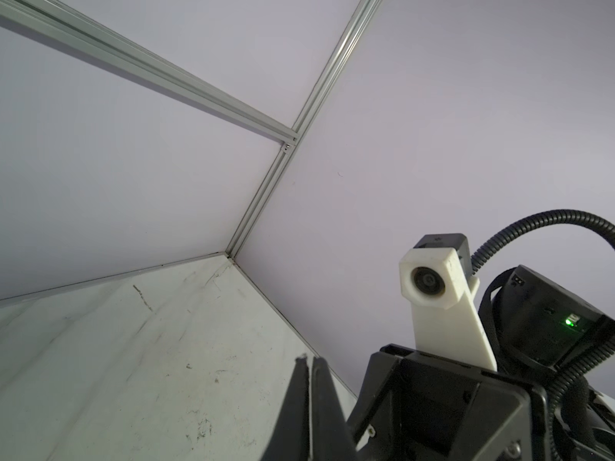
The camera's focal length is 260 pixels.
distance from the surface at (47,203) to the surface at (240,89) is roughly 0.34 m
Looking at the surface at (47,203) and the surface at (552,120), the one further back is the surface at (552,120).
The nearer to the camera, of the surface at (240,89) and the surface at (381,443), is the surface at (381,443).
